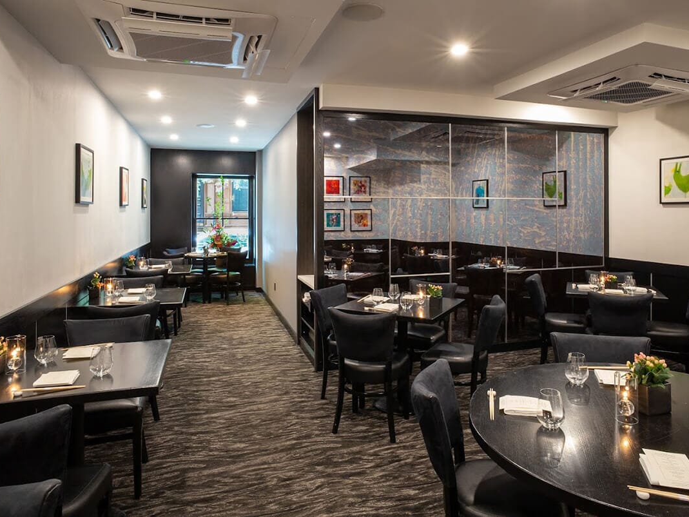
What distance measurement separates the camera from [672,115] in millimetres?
5228

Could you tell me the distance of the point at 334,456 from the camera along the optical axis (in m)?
3.11

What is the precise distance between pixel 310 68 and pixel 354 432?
2948 mm

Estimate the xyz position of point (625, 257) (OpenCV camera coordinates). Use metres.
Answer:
(3.35, -0.01, 5.78)

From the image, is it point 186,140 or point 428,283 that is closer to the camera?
point 428,283

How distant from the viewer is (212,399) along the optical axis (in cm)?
411

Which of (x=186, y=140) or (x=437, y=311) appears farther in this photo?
(x=186, y=140)

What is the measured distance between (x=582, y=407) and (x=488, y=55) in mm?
2959

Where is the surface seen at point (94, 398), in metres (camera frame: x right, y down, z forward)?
(-1.06, 0.59, 2.01)

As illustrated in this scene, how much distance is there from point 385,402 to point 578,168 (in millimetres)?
3784

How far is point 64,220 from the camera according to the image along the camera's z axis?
3.76 meters

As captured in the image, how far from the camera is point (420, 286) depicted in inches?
170

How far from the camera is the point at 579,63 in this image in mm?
3817

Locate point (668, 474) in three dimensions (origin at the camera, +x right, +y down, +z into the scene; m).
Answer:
(0.96, 0.64, 1.44)

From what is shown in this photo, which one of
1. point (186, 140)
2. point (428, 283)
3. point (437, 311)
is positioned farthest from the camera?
point (186, 140)

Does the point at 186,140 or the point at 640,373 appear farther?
the point at 186,140

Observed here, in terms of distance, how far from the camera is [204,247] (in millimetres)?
8778

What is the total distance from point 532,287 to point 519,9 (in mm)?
2772

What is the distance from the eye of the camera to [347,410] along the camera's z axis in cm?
385

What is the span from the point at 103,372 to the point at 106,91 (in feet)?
12.3

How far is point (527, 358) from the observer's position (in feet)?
17.4

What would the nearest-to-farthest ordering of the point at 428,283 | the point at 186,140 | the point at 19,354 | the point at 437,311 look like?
1. the point at 19,354
2. the point at 437,311
3. the point at 428,283
4. the point at 186,140

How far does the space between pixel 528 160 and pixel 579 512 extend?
404 centimetres
